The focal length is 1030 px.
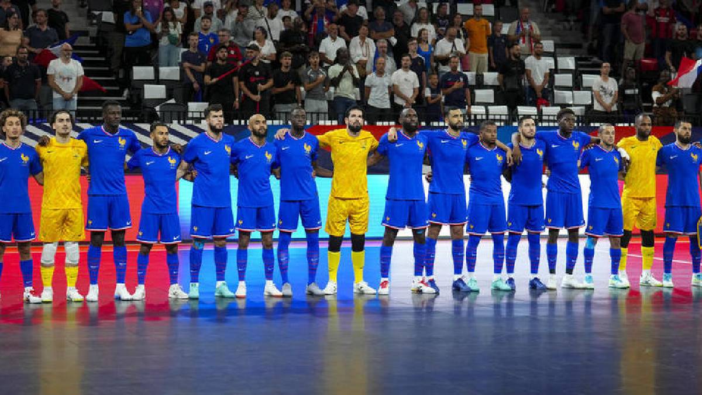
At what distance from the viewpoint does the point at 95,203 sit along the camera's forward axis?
41.7 ft

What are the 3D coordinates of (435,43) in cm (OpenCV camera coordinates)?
(194, -354, 2364)

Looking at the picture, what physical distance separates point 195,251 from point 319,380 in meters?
4.92

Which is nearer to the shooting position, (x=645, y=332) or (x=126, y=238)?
(x=645, y=332)

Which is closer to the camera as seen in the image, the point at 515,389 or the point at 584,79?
the point at 515,389

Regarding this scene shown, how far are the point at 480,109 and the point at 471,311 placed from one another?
1059cm

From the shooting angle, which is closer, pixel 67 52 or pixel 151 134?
pixel 151 134

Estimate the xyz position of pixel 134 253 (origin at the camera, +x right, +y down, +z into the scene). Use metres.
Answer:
(-3.84, 1.00, 18.30)

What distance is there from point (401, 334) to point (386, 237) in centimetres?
312

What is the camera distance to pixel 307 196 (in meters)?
13.3

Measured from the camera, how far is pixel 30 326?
35.1 feet

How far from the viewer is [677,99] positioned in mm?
23031

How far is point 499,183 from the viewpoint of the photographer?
13773 millimetres

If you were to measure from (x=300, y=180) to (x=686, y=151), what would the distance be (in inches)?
216

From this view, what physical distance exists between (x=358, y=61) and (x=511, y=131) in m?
3.56

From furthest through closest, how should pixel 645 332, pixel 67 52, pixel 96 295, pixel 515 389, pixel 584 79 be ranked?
pixel 584 79
pixel 67 52
pixel 96 295
pixel 645 332
pixel 515 389

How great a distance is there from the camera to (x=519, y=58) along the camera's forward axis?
23422mm

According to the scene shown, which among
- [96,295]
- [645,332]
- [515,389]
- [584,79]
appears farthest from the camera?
[584,79]

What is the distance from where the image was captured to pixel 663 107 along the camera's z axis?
22312 mm

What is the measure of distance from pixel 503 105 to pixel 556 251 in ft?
31.3

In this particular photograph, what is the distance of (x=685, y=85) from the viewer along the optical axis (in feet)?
75.2

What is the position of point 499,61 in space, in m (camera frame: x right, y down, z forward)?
(3.39, -3.11, 23.58)

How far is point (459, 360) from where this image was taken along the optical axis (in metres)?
9.12
